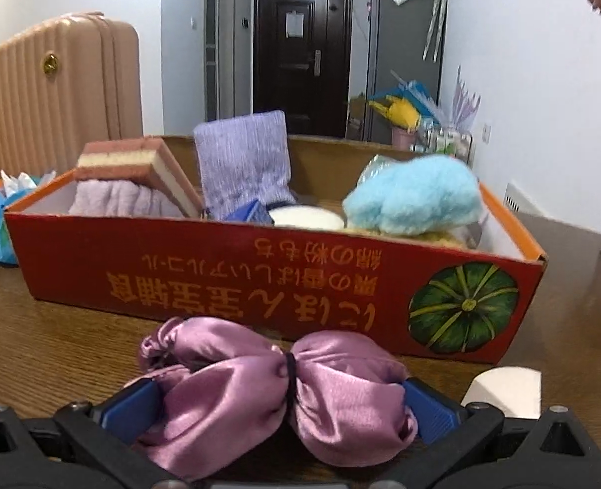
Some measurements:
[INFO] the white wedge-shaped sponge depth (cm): 14.4
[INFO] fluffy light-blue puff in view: 1
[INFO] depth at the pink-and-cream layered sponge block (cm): 22.5
